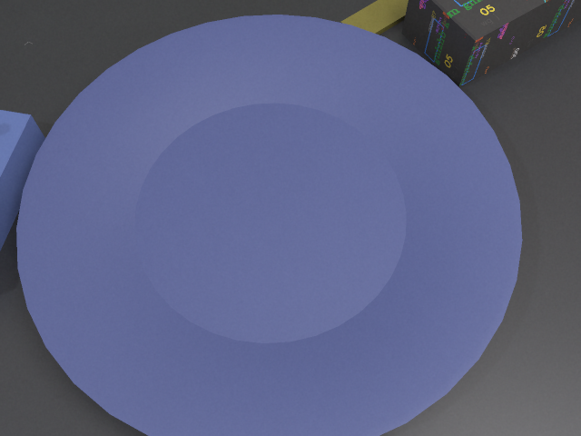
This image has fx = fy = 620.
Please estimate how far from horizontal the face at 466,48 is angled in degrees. about 90 deg
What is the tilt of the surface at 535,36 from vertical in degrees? about 0 deg
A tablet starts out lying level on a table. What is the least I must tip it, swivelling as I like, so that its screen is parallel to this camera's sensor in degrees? about 28 deg
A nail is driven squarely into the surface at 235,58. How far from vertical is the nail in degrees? about 15 deg
